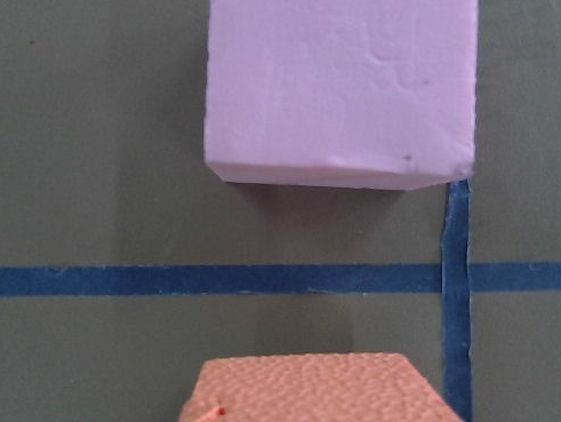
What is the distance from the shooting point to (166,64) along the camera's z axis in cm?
17.5

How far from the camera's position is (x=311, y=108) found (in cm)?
11.7

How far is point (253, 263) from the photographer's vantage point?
17.4cm

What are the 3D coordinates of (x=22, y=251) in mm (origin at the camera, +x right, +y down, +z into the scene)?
(-84, 13, 171)

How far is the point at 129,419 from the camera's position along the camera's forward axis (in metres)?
0.171

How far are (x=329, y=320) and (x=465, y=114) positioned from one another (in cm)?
8.5

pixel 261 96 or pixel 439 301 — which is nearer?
pixel 261 96

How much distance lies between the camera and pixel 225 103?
116 millimetres

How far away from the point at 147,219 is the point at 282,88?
0.254ft

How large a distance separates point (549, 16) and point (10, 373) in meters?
0.214

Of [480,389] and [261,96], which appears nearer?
[261,96]

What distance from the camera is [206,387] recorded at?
0.127m

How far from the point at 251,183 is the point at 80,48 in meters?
0.072

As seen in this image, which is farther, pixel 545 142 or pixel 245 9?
pixel 545 142

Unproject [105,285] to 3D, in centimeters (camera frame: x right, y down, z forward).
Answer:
(-5.7, 2.4, 17.2)

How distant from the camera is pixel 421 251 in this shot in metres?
0.177

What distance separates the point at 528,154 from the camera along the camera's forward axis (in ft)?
0.589

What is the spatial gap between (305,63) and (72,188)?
95 millimetres

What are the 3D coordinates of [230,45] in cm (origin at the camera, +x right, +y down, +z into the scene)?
(-1.1, -3.6, 11.6)

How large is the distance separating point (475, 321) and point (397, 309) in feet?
0.087

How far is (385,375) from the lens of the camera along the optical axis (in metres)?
0.130
